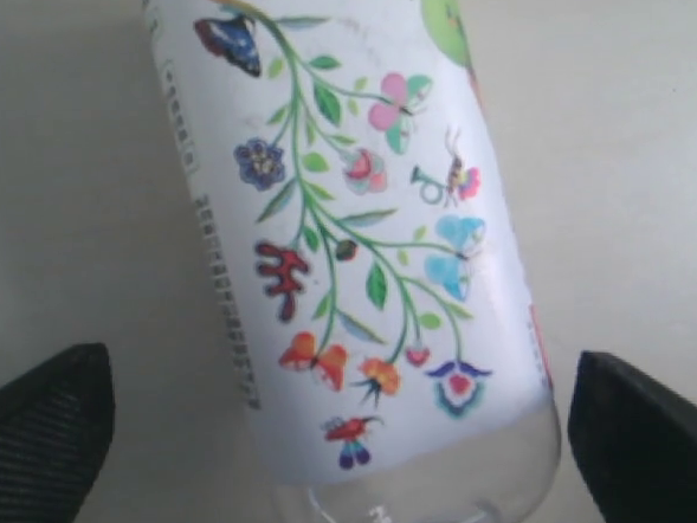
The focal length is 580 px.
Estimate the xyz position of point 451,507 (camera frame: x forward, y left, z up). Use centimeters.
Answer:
(10.6, -1.8, -4.3)

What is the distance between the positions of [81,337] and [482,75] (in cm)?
13.4

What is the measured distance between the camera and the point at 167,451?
0.512 ft

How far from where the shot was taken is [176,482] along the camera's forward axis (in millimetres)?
156

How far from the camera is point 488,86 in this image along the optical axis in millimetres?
173

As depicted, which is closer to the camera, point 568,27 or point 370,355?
point 370,355

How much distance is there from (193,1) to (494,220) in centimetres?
6.5

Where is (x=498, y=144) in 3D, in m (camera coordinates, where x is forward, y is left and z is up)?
(0.173, -0.045, 0.035)

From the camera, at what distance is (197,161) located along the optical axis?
0.103 metres

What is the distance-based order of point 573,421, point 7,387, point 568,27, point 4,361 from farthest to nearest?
point 568,27 → point 4,361 → point 573,421 → point 7,387

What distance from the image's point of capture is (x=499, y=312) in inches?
4.21

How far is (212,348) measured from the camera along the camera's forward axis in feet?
0.519

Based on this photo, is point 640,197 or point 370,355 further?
point 640,197

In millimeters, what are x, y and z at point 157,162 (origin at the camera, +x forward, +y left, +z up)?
(156, 51, 27)

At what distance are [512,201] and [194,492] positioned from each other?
12.1 centimetres

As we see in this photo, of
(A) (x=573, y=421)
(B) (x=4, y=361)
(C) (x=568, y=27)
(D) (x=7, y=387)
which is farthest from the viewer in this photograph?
(C) (x=568, y=27)

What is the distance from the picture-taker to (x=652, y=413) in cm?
9.4

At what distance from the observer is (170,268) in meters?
0.156

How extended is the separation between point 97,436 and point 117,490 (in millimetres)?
49

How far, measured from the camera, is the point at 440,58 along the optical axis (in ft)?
0.339

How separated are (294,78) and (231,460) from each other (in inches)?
4.20
